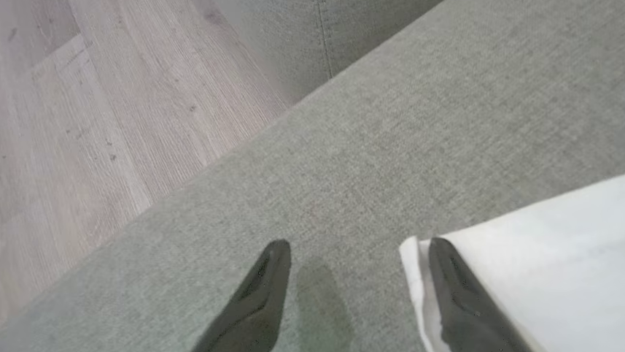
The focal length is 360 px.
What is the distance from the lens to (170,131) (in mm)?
639

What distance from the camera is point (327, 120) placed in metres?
0.15

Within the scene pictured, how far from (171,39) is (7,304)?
1.738ft

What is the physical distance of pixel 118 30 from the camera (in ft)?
2.54

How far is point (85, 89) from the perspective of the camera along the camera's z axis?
28.91 inches

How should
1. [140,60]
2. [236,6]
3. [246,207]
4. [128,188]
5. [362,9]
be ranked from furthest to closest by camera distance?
1. [140,60]
2. [128,188]
3. [236,6]
4. [362,9]
5. [246,207]

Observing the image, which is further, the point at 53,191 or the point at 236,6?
the point at 53,191

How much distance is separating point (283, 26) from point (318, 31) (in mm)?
31

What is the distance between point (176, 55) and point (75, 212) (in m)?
0.32

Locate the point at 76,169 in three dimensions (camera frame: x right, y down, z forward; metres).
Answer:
(-0.406, -0.008, 0.665)

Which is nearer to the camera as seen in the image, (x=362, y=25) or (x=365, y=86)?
(x=365, y=86)

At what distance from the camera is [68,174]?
2.186 feet

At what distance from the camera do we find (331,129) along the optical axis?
143 mm

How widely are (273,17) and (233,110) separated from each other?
34.7 centimetres

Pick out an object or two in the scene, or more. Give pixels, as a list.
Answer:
- white sleeve (620,293)

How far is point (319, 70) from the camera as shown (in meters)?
0.30

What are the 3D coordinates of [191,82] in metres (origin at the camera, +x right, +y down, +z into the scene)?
(-0.206, -0.158, 0.668)

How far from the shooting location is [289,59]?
30.9cm
